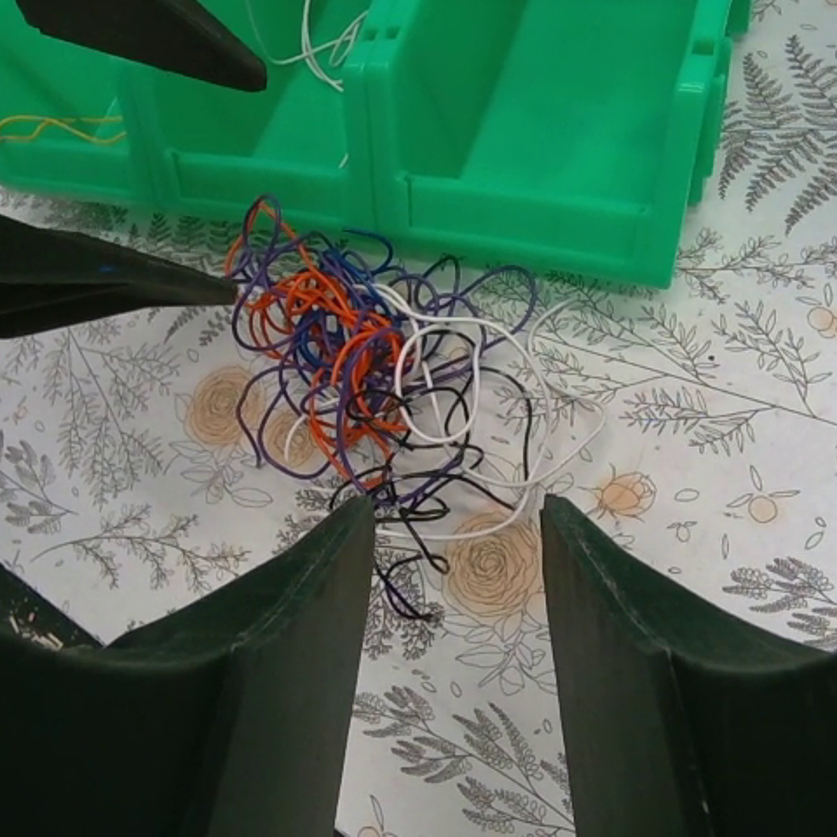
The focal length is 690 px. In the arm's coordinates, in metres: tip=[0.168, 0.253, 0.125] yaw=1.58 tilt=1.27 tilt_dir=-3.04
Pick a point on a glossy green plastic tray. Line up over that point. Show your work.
Glossy green plastic tray: at (537, 135)
Where the gripper would land: (547, 590)
Gap right in the image: about 0.007 m
Gap up in the image: about 0.204 m
Image right, in the arm's axes = (cos(yaw), sin(yaw)) = (cos(1.58), sin(1.58)) = (-0.009, 1.000)
Image up, in the arm's axes = (-sin(yaw), cos(yaw)) = (-1.000, -0.009)
Move = gap right * image right + gap up * image up = 0.007 * (-0.009, 1.000) + 0.204 * (-1.000, -0.009) = (-0.204, 0.005) m
New position = tip + move = (0.168, 0.253) + (-0.204, 0.005) = (-0.036, 0.258) m
Length of the move = sqrt((-0.204)^2 + 0.005^2) = 0.204 m
Already lined up (within 0.02 m)? 0.204 >= 0.02, so no
